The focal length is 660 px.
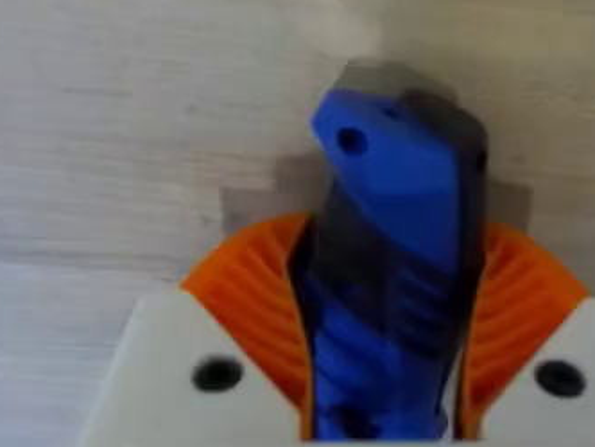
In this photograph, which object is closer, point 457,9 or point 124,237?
point 457,9

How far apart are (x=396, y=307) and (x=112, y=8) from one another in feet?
0.35

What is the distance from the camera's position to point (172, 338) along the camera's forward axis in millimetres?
133

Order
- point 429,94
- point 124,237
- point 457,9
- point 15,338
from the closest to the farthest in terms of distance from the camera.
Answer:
1. point 457,9
2. point 429,94
3. point 124,237
4. point 15,338

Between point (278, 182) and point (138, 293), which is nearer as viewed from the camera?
point (278, 182)

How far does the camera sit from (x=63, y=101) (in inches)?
7.30

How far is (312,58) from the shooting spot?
171mm

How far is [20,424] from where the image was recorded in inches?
10.13

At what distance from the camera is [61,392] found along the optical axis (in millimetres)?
246

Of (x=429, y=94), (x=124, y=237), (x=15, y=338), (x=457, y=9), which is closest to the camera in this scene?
(x=457, y=9)

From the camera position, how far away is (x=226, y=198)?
0.647 ft

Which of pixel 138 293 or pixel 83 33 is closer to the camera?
pixel 83 33

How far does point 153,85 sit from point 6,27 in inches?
1.52

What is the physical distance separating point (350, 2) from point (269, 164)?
0.169ft

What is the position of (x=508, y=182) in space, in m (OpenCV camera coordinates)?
(0.061, -0.012, 0.185)

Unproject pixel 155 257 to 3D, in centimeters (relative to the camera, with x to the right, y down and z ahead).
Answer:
(-4.4, 1.0, 21.1)

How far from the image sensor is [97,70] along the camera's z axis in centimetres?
17.9

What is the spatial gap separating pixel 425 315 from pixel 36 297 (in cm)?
12.9

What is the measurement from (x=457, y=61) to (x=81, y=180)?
0.11 meters

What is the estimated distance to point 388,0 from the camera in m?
0.16

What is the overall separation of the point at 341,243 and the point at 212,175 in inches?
1.80

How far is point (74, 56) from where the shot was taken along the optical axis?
178 mm

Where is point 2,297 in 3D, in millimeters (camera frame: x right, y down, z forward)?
(-94, 23, 225)
